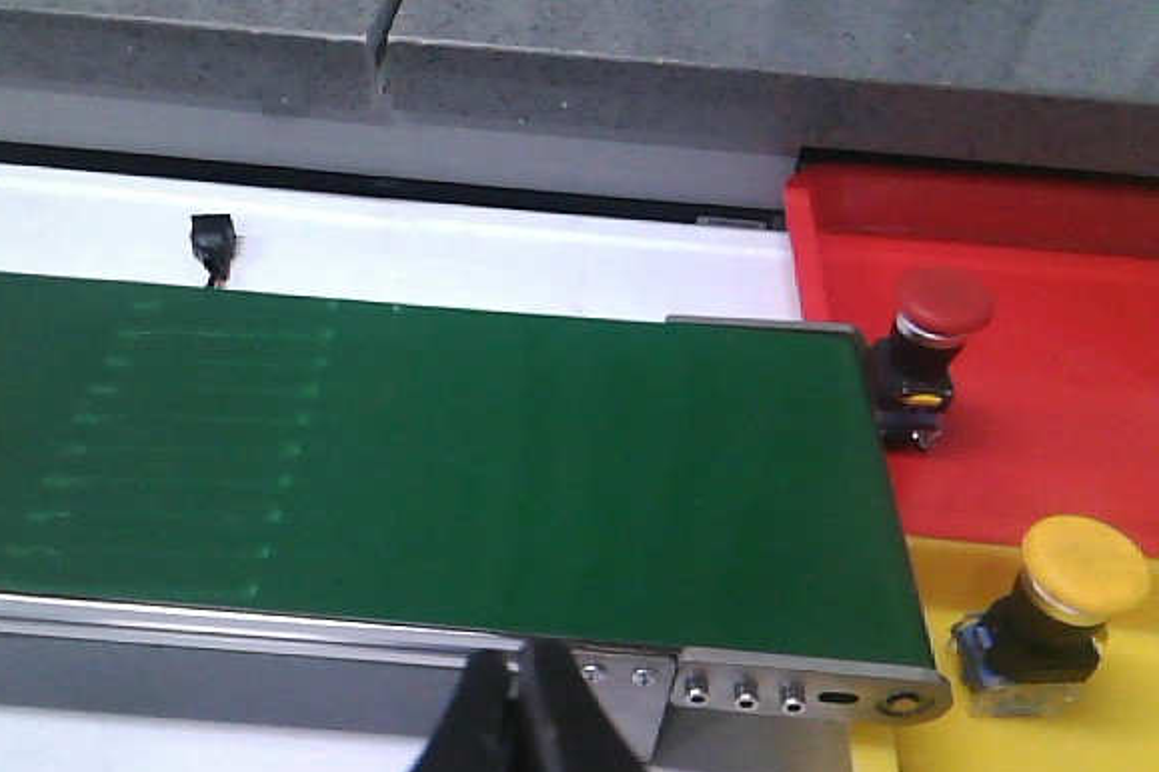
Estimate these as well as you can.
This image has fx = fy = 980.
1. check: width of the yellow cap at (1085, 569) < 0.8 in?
nope
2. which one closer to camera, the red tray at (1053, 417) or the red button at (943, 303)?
the red button
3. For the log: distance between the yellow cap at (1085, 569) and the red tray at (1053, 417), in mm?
176 mm
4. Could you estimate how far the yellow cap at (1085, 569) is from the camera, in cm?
30.9 cm
